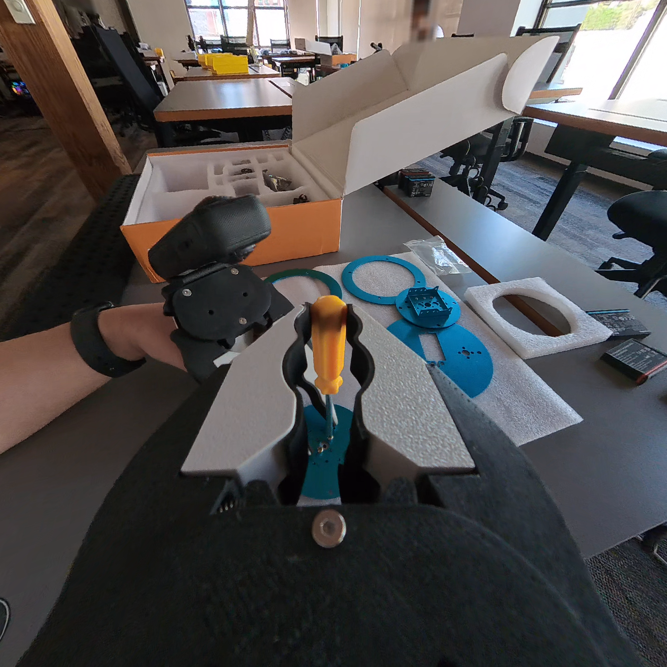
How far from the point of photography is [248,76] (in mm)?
2091

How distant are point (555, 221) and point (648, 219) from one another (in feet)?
1.340

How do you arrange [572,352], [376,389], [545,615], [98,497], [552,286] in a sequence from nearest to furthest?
[545,615], [376,389], [98,497], [572,352], [552,286]

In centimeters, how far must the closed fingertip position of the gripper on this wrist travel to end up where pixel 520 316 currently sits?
31.6

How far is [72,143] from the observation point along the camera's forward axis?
6.229 feet

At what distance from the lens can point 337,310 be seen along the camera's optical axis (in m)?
0.136

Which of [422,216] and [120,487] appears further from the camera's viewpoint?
[422,216]

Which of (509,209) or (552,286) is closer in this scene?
(552,286)

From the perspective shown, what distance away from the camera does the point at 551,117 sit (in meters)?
1.039

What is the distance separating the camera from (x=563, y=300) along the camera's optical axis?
0.359 metres

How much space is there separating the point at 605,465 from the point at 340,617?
11.83 inches

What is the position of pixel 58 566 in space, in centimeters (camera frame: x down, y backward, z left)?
(15.4, -18.4, 18.1)

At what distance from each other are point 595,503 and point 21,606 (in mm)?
392

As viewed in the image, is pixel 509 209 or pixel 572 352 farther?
pixel 509 209

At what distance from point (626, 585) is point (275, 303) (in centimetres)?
117.8

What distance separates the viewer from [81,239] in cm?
44.3

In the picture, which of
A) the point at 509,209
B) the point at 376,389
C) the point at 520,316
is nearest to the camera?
the point at 376,389

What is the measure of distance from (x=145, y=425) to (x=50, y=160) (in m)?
4.780

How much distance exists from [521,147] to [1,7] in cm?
306.5

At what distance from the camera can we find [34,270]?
170.3cm

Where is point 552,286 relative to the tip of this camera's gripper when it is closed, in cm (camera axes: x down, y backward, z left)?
(-5.5, -24.8, -31.6)

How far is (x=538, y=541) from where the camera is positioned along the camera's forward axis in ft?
0.170

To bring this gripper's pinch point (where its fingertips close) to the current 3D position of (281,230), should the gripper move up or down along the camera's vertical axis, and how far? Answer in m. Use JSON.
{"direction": "up", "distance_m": 0.137}

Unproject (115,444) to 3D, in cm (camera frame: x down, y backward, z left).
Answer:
(9.5, -24.0, 18.7)

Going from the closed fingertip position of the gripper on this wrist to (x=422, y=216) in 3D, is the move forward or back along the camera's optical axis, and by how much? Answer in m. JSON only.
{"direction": "forward", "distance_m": 0.410}

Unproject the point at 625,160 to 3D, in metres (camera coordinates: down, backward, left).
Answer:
(-0.580, -0.939, -0.979)

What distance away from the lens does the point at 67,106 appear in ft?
5.831
